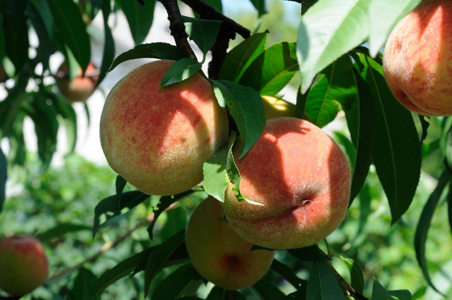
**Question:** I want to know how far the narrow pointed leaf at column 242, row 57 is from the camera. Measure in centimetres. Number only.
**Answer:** 40

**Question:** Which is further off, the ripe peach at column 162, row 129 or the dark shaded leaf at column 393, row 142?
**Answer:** dark shaded leaf

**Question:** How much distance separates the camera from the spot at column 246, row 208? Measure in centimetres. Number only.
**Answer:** 33

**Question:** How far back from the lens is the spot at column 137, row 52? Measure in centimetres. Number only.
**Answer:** 36

